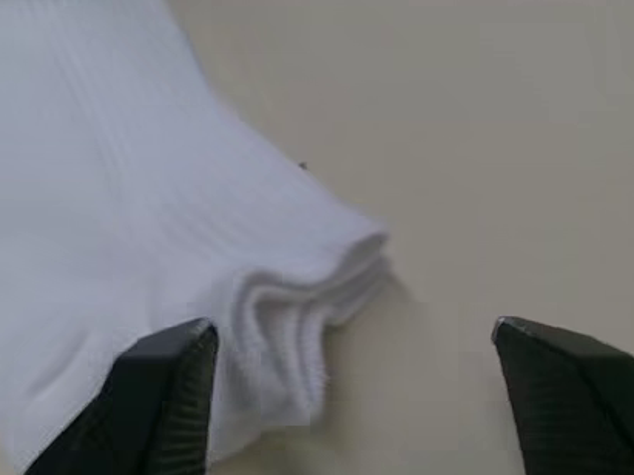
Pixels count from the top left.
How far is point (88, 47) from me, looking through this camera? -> 17 centimeters.
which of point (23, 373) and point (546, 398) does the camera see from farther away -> Point (23, 373).
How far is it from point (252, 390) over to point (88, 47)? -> 11 centimeters.
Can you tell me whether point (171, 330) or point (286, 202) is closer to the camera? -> Point (171, 330).
